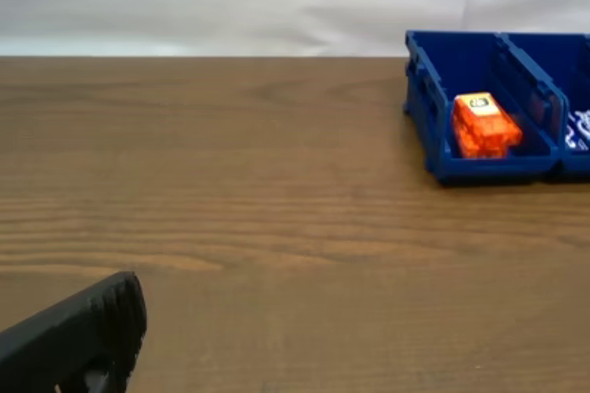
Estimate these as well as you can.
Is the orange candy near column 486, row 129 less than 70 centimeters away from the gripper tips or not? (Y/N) Y
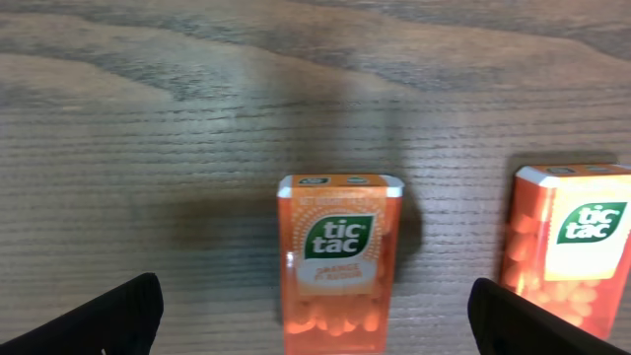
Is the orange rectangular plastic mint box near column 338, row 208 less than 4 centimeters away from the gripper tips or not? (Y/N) Y
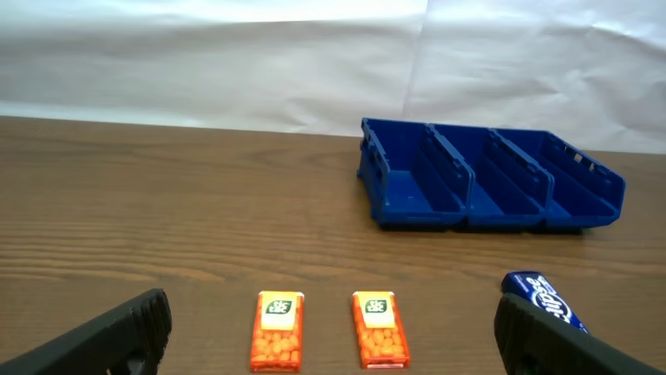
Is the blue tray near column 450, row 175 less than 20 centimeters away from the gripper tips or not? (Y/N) N
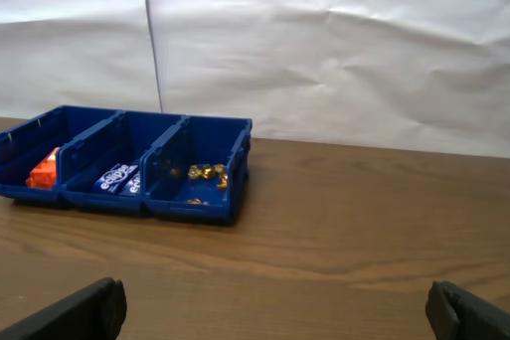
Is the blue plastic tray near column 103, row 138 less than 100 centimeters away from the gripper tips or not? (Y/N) Y
